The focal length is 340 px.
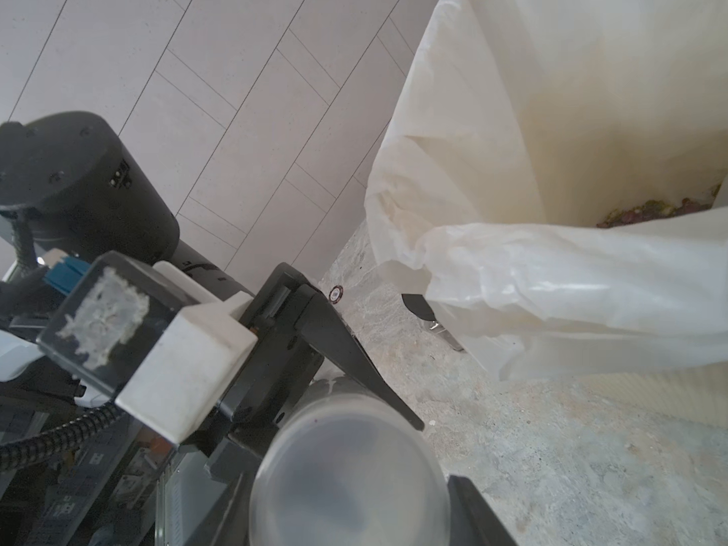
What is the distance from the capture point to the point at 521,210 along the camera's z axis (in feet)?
0.901

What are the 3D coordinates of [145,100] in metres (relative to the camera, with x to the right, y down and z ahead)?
(-0.368, -0.267, 0.573)

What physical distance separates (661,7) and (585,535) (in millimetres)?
378

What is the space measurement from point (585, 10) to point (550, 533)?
39.8cm

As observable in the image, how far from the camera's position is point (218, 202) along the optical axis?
679 mm

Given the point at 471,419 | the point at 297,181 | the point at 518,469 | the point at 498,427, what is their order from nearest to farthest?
the point at 518,469, the point at 498,427, the point at 471,419, the point at 297,181

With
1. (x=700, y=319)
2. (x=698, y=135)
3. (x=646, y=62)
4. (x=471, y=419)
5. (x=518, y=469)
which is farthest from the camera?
(x=471, y=419)

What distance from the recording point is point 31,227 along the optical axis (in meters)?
0.142

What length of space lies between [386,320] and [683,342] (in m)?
0.482

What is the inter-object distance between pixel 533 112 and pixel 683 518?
322 millimetres

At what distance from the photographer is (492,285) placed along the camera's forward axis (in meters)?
0.112

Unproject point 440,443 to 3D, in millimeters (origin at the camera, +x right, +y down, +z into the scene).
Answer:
(97, 202, 416)

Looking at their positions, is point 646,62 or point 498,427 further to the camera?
point 498,427

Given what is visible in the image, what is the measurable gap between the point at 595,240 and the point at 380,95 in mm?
714

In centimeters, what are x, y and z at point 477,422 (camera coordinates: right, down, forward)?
(13.6, 17.0, 39.9)

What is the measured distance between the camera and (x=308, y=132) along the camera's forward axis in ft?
2.296

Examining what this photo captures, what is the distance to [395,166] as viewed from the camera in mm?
196

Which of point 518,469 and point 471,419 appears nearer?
point 518,469

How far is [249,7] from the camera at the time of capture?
0.586 m

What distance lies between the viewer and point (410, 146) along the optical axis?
204mm

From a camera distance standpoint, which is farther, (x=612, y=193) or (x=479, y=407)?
(x=479, y=407)

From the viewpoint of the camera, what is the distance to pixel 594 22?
9.79 inches

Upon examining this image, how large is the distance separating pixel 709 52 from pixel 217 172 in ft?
2.171
